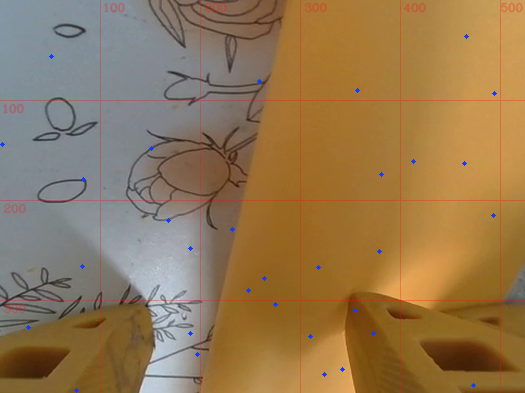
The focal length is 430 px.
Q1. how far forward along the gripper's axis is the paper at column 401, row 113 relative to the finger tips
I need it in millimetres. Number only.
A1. 9

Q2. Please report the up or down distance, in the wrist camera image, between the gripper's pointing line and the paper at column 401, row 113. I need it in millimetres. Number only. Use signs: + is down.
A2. -44

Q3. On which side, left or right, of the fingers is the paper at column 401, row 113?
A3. right

